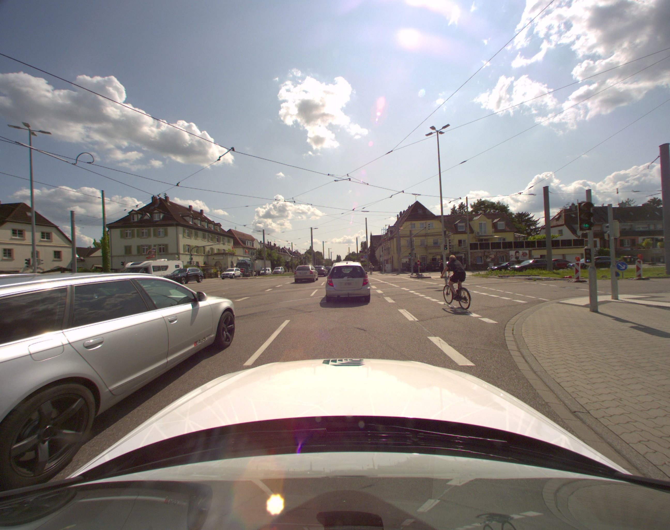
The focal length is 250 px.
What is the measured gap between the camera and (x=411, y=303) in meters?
9.45

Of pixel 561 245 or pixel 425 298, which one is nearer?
pixel 425 298

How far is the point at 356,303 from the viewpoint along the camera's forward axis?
9.48m

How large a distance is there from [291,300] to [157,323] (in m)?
8.12

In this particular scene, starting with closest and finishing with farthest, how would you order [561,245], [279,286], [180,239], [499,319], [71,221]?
[499,319] < [279,286] < [71,221] < [561,245] < [180,239]

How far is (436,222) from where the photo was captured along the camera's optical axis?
44245mm

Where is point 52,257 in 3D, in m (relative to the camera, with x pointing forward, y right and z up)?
(41.45, -47.56, 0.92)

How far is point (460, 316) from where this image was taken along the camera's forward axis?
7.04 m

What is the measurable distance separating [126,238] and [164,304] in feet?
185

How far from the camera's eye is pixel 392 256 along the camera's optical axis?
46298 mm

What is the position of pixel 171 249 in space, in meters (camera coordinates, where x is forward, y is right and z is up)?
(45.51, -30.48, 2.45)

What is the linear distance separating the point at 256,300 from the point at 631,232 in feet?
217

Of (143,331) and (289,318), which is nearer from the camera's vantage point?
(143,331)

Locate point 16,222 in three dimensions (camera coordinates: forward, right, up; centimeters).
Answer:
(3703, -4775, 593)

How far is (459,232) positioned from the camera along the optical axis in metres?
43.8

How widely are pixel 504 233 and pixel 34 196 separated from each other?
59.6 metres

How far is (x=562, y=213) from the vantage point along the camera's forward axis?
49.5 metres

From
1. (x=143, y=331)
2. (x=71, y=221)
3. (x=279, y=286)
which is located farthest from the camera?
(x=71, y=221)

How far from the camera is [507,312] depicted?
750 centimetres

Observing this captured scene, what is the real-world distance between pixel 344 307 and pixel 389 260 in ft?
140

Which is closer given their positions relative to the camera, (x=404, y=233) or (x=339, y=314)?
(x=339, y=314)

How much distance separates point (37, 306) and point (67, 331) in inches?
22.8

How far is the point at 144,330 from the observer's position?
271 cm
